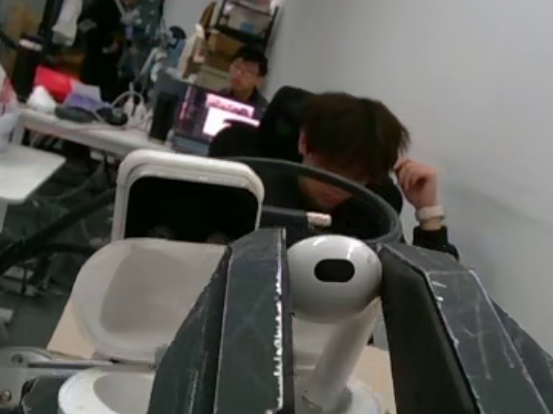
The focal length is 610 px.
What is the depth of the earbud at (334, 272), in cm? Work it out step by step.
Real span ~ 1.4 cm
Endpoints: (331, 236), (340, 319)
Apparent span = sqrt((340 - 331)**2 + (319 - 236)**2) = 83 px
Distance = focal length * real span / apparent span = 610 * 1.4 / 83 = 10.3 cm
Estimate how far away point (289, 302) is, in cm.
7.5
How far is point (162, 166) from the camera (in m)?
0.19
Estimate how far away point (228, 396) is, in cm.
6.0
